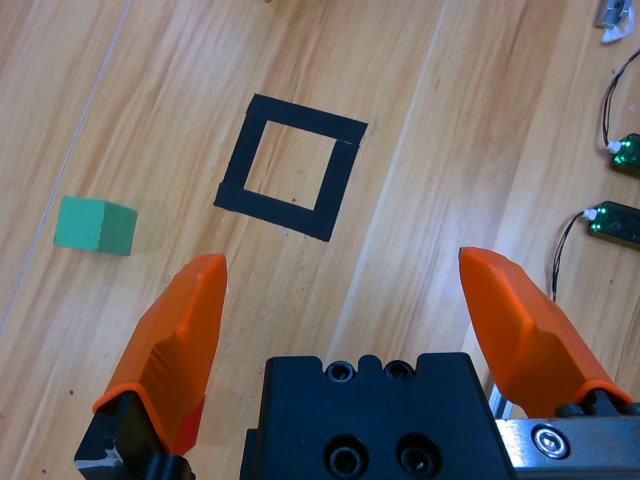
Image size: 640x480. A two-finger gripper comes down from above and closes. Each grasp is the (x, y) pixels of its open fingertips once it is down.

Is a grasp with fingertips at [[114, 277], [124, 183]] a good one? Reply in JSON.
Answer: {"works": true}

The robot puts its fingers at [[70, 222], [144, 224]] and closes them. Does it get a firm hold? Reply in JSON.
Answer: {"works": true}

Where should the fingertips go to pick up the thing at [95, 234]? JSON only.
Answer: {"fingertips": [[95, 265], [117, 192]]}

